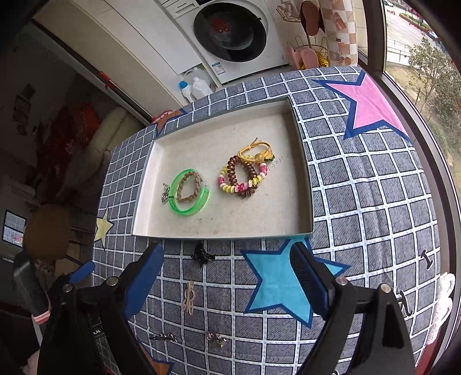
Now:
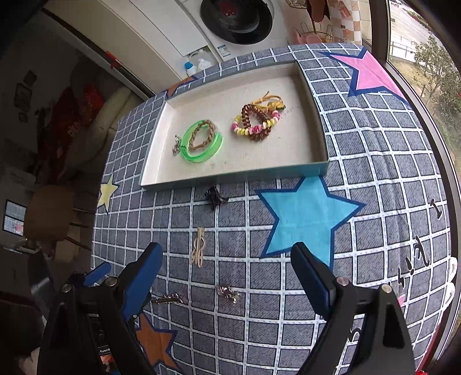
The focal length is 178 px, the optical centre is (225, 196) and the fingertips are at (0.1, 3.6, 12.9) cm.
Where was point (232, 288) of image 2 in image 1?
[220, 335]
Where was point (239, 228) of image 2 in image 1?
[225, 286]
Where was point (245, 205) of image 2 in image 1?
[231, 264]
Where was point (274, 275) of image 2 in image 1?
[257, 327]
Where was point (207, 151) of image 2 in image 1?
[194, 206]
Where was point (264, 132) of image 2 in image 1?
[250, 189]
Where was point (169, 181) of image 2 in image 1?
[158, 236]
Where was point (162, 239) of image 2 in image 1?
[156, 286]
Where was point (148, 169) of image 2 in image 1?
[139, 216]
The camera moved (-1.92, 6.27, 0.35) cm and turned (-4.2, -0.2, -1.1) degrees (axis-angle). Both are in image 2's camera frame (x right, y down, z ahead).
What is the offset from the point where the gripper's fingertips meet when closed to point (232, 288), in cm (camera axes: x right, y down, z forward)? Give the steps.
Same point in image 1: (220, 335)
Lens distortion: too large to triangulate
Depth by eye ≈ 20.3 cm
Right of the camera ≈ 0.8 cm
Down from the camera ≈ 11.6 cm
Offset = (right, down, depth) − fingertips = (0.8, 11.6, 20.3) − (0.1, 3.6, 12.9) = (0.7, 8.0, 7.4) cm
If I closed now, would that point be between the fingertips? no
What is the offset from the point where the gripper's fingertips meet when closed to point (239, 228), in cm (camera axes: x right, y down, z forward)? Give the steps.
Same point in image 1: (225, 286)
Lens distortion: too large to triangulate
Depth by eye ≈ 22.2 cm
Right of the camera = (x − centre x) × depth / focal length = (239 − 225) × 22.2 / 178 = 1.7 cm
Down from the camera = (y − centre y) × depth / focal length = (228 − 196) × 22.2 / 178 = 4.0 cm
Offset = (right, down, depth) − fingertips = (1.7, 4.0, 22.2) − (0.1, 3.6, 12.9) = (1.6, 0.4, 9.3) cm
If I closed now, would that point be between the fingertips? no
